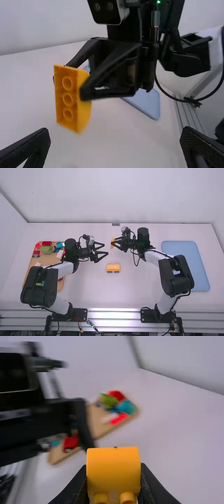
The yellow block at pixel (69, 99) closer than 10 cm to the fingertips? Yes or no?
yes
